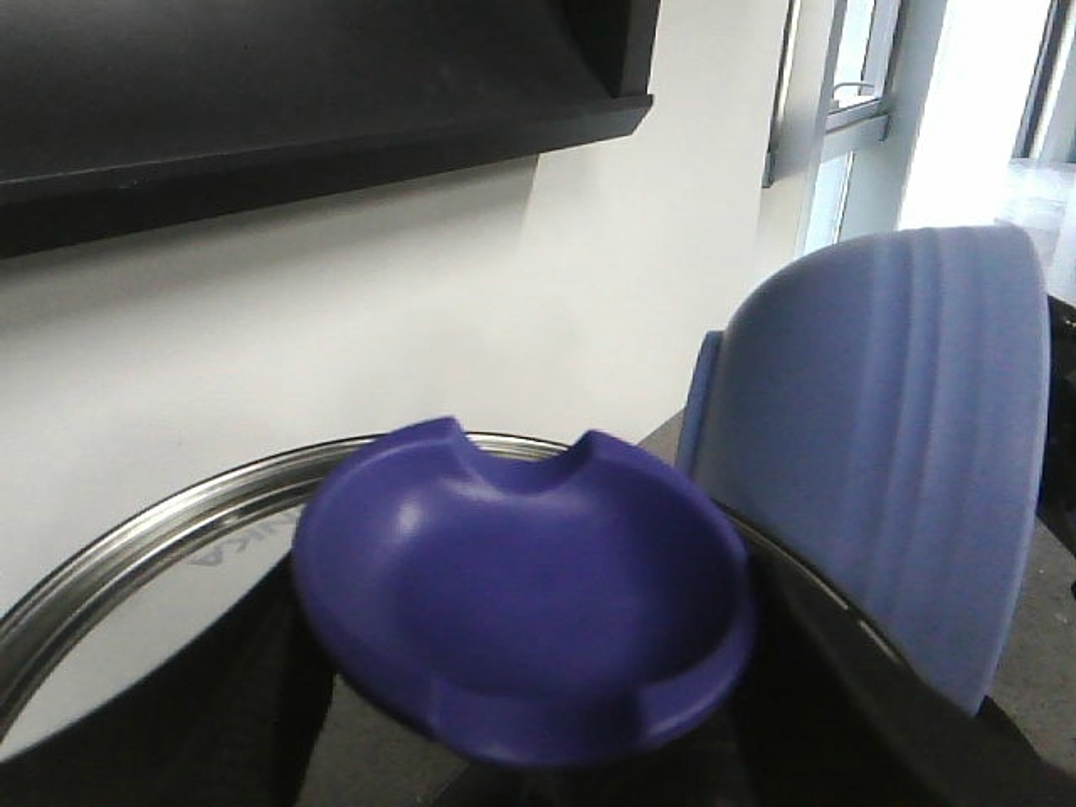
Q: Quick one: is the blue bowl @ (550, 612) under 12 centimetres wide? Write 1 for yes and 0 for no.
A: 1
